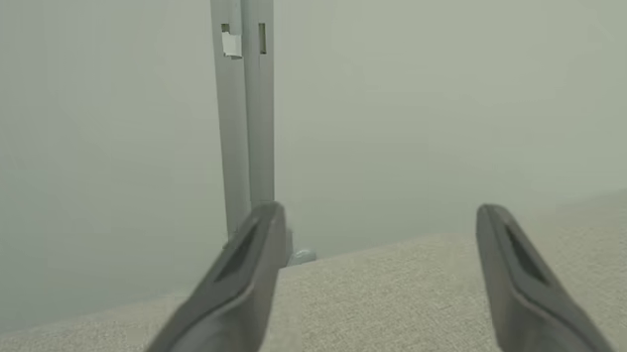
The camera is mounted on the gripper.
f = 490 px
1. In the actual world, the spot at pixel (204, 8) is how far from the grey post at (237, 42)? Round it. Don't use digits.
five centimetres
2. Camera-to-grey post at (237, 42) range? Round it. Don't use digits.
fifty-six centimetres
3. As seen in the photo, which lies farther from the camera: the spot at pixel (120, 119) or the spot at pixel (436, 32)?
the spot at pixel (436, 32)
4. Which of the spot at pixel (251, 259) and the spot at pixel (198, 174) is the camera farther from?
the spot at pixel (198, 174)
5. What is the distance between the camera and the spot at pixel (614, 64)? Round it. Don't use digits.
eighty centimetres
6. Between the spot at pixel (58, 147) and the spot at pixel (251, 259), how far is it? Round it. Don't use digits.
fifty centimetres
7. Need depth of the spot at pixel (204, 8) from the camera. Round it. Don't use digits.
fifty-three centimetres
